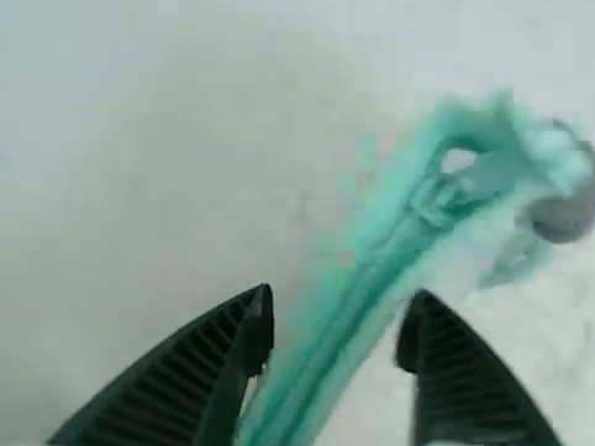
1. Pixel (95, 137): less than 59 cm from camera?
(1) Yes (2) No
(1)
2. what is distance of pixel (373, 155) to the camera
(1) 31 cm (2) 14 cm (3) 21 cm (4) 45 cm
(1)
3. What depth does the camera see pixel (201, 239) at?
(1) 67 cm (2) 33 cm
(2)
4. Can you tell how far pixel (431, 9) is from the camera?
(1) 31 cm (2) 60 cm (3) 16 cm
(1)
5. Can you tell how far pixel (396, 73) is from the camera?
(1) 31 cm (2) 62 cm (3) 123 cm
(1)
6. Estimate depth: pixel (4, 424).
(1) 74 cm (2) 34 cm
(2)
